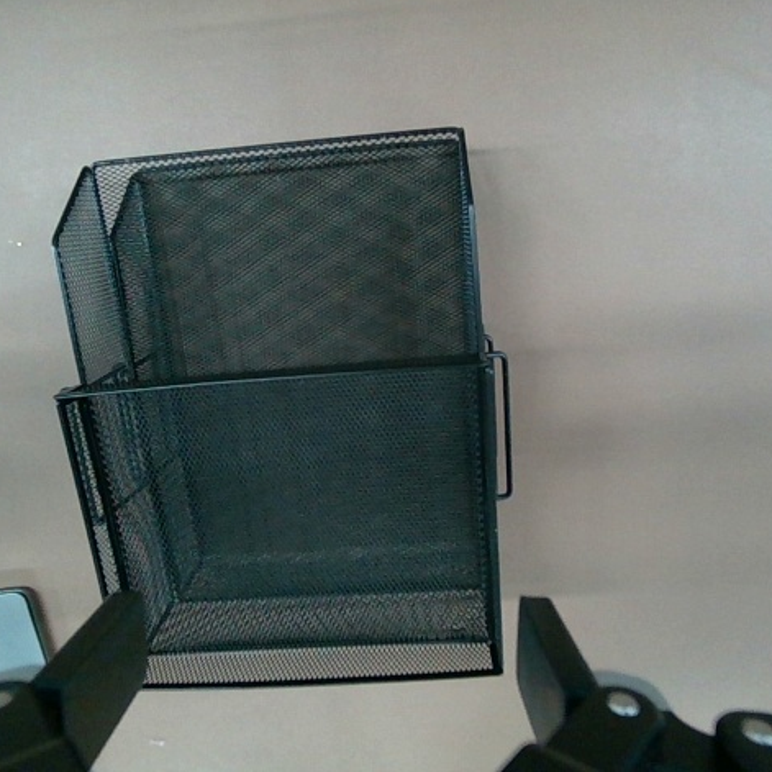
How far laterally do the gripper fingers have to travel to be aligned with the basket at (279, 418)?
Left 7 cm.

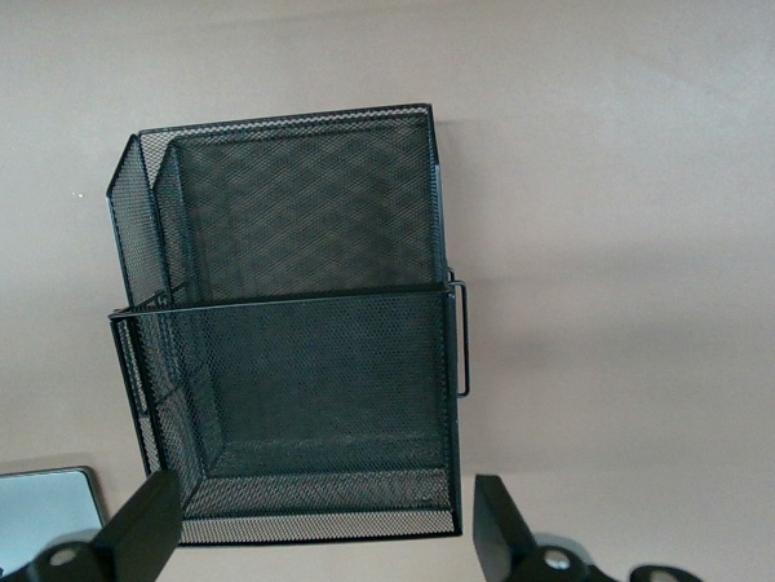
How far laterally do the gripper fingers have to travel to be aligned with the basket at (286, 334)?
Left 7 cm.

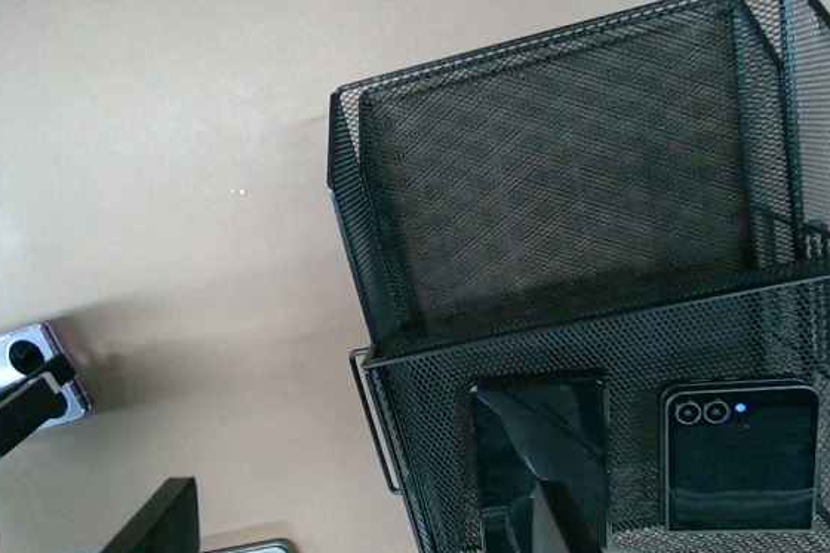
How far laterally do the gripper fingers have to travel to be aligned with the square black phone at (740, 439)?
Right 18 cm.

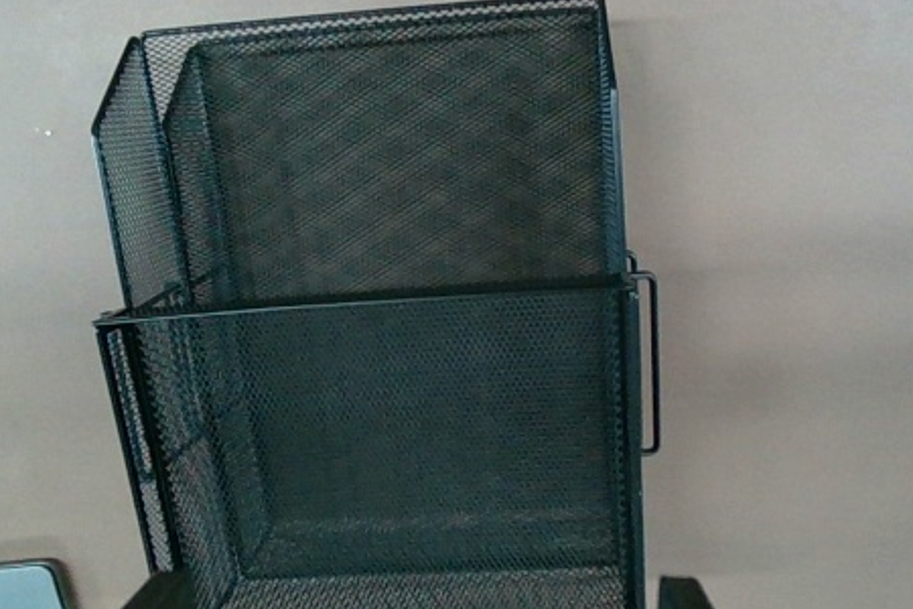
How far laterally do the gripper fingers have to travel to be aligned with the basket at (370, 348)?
Left 6 cm.

